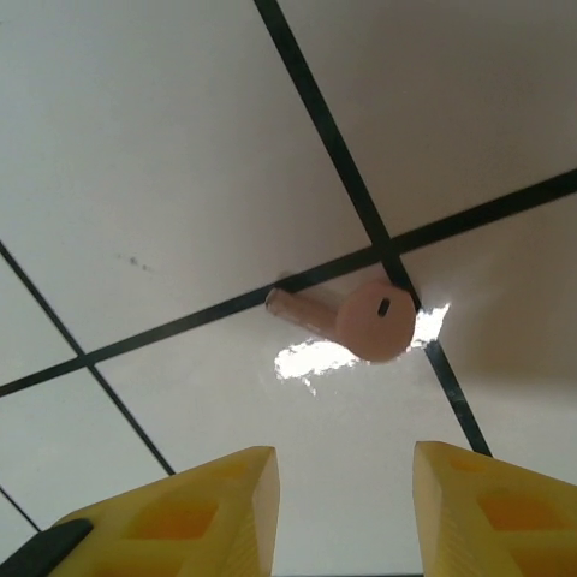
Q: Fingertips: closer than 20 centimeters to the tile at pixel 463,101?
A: Yes.
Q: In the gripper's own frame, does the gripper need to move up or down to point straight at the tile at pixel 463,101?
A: Up.
